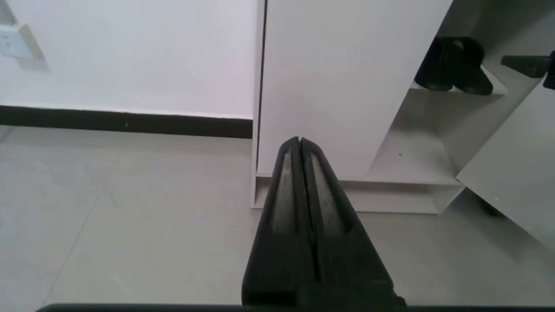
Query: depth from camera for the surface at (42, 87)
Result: about 0.655 m
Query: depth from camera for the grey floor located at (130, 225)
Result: about 0.581 m
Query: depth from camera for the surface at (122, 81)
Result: about 0.652 m
